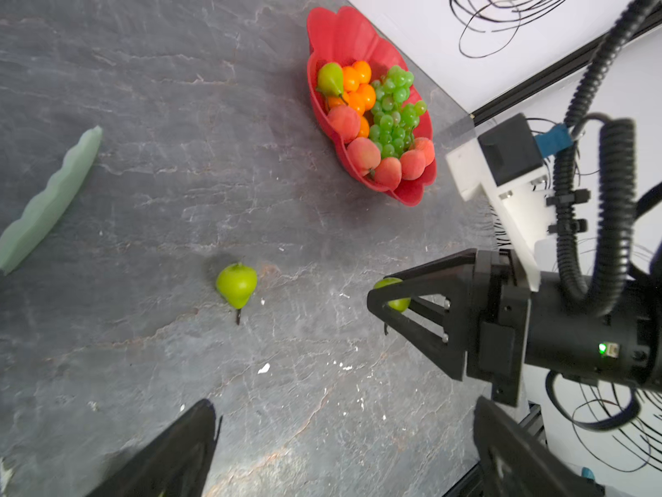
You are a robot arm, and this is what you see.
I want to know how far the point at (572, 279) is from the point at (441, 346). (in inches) Close to 3.2in.
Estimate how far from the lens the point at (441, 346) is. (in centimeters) The camera is 17.4cm from the point at (441, 346).
